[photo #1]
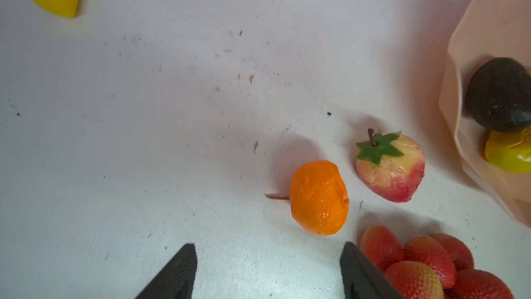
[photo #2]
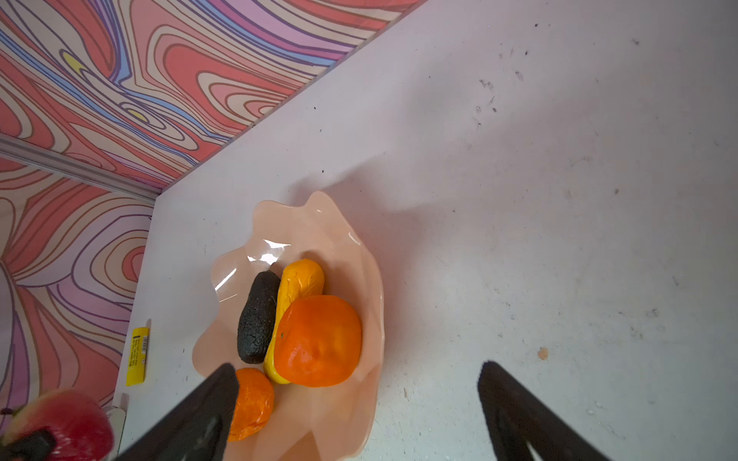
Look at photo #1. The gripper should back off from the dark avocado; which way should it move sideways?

left

